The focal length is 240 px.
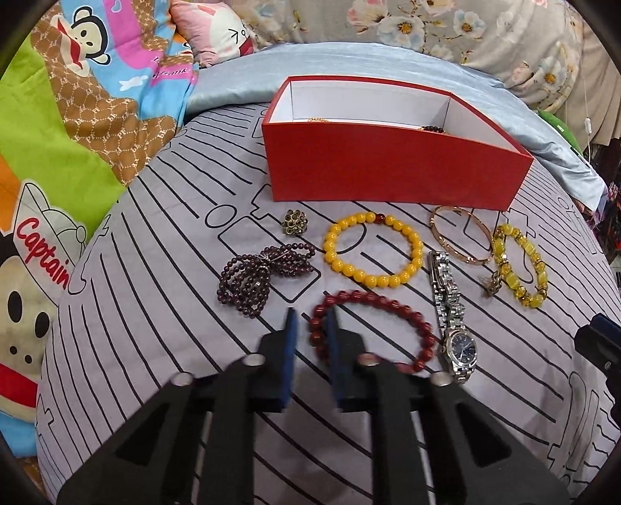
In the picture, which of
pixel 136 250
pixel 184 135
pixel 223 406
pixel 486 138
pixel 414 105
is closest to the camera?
pixel 223 406

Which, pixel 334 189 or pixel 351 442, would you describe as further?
pixel 334 189

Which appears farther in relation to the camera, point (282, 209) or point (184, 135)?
point (184, 135)

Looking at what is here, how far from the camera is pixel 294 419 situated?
0.095 metres

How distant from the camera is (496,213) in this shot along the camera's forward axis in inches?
6.96

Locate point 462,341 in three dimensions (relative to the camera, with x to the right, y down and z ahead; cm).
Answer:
(8.5, 5.0, 10.8)

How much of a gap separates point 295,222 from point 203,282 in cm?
7.3

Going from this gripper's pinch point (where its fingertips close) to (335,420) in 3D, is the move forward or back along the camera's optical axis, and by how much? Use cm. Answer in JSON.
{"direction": "back", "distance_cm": 3.6}

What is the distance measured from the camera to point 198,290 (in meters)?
0.138

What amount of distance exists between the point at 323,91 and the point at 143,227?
0.857 ft

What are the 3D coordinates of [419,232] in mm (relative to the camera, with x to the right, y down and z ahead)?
(80, -14, 163)

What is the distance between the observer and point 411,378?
0.225ft

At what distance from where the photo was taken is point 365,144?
0.461 ft

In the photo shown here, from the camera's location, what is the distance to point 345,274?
5.59 inches

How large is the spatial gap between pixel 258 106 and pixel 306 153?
26.6cm

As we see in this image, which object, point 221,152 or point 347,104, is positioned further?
point 347,104

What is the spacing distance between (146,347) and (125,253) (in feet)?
0.293

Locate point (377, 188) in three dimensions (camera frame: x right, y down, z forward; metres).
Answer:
(0.050, -0.048, 0.171)

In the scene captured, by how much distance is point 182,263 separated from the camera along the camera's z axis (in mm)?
150

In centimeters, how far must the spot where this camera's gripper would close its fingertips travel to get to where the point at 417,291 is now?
6.7

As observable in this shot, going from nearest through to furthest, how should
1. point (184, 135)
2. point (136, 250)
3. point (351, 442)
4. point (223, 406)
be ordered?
point (223, 406) → point (351, 442) → point (136, 250) → point (184, 135)

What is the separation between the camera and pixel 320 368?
11.2cm

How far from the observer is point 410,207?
179 mm

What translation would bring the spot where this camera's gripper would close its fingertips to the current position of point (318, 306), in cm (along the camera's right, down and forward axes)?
(0.4, -0.4, 0.1)

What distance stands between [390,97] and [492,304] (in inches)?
10.88

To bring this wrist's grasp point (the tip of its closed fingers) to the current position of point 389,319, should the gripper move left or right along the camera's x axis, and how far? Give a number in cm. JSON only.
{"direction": "right", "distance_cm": 4.5}

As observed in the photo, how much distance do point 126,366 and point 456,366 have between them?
19.3cm
